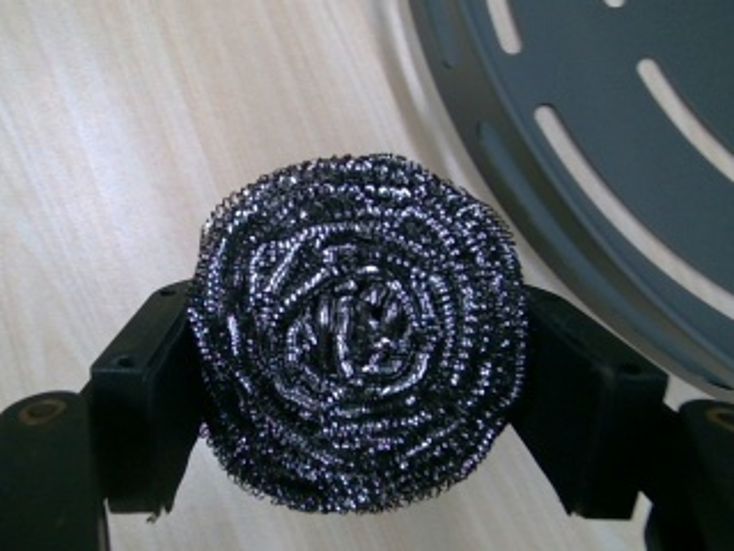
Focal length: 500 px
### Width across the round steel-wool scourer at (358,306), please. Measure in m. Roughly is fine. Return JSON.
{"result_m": 0.05}

